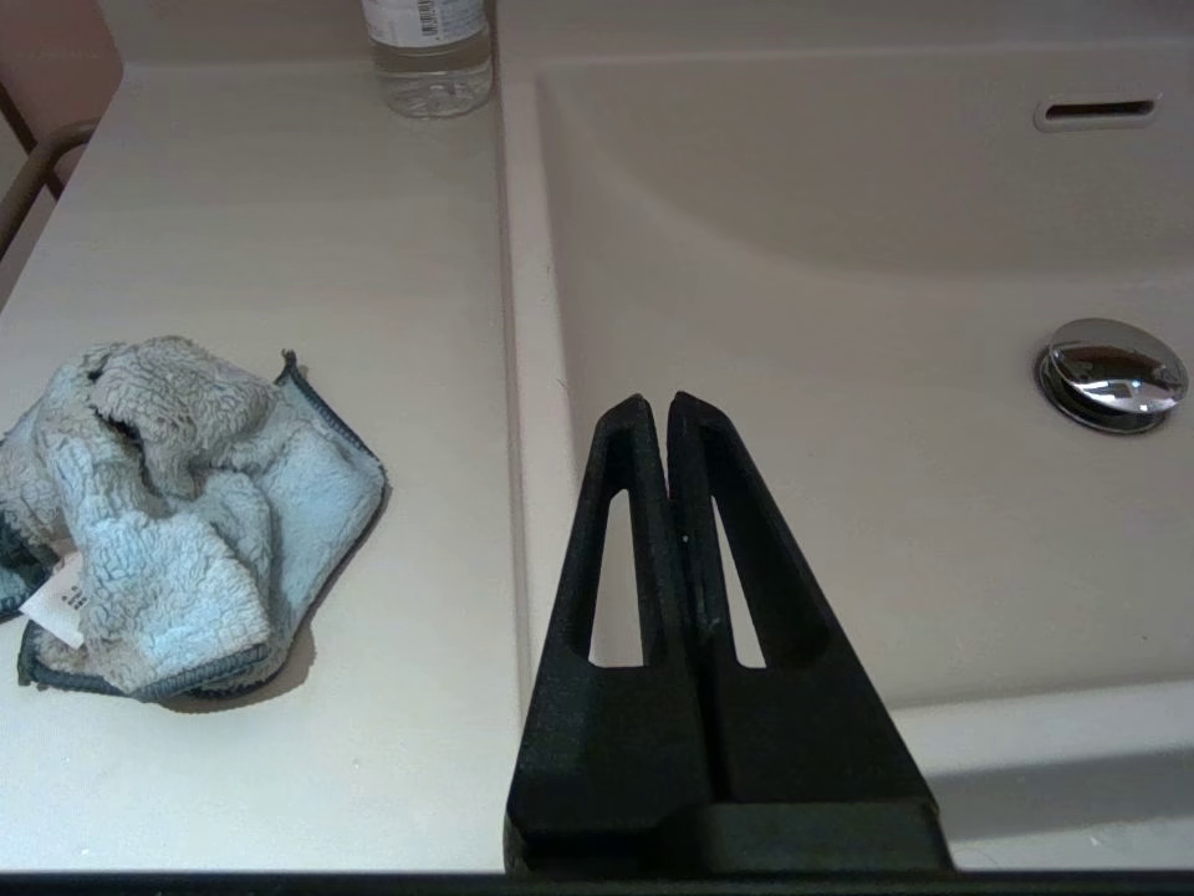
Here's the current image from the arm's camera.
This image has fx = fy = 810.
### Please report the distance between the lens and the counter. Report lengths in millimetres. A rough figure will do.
391

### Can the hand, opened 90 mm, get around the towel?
No

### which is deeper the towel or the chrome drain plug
chrome drain plug

